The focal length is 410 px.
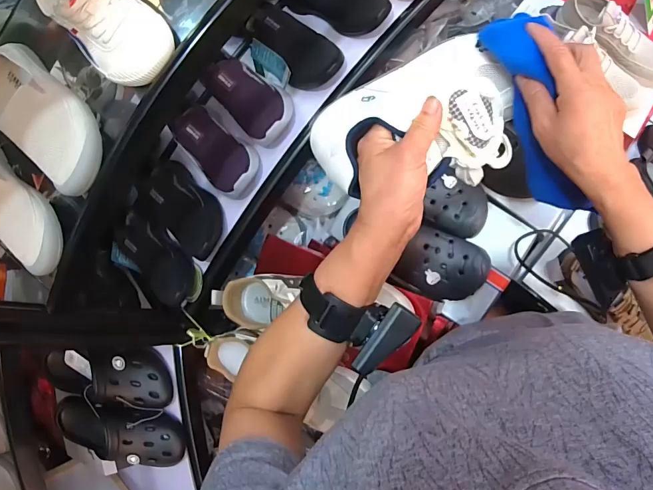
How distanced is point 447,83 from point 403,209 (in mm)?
115

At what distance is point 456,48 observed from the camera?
1.030 ft

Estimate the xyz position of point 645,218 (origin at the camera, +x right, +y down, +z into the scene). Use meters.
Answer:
(0.245, -0.020, 0.246)

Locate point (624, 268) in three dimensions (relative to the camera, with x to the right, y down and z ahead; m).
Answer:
(0.243, 0.022, 0.271)

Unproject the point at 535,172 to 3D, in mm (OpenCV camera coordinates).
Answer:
(193, -68, 341)

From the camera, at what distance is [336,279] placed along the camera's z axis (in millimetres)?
321

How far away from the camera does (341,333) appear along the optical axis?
333 mm

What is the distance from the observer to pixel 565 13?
1.737 ft

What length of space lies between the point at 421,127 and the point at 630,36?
0.50 meters

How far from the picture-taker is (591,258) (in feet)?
1.01

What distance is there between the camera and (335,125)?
34.6 centimetres

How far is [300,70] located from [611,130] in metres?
0.47

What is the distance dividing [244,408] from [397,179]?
0.748 feet

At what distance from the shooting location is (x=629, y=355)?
18.7cm

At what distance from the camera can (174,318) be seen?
0.69 metres

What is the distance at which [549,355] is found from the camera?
21.8 cm
